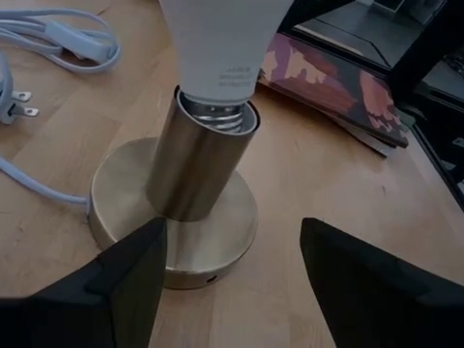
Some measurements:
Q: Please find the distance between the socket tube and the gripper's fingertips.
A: approximately 4.0 cm
